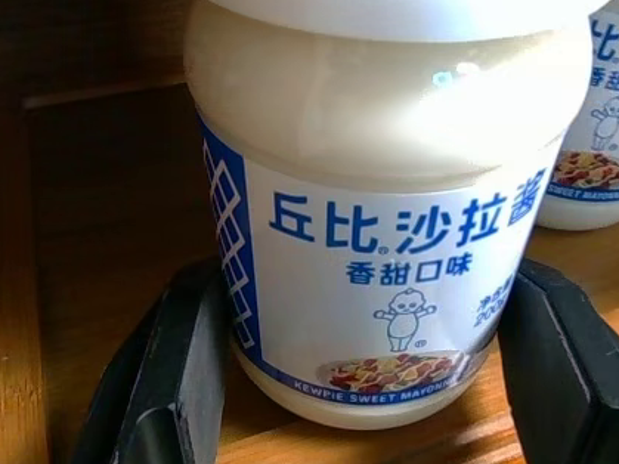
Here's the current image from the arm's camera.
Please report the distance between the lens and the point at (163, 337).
roughly 3.3 in
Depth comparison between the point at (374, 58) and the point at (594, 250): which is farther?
the point at (594, 250)
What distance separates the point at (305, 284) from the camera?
roughly 3.2 in
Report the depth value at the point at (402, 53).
roughly 2.4 in
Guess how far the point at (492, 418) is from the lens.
roughly 4.6 in
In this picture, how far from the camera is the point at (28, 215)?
roughly 6.3 in
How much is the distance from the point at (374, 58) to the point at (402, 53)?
roughly 0.1 in
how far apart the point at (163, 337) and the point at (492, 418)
roughly 2.8 in
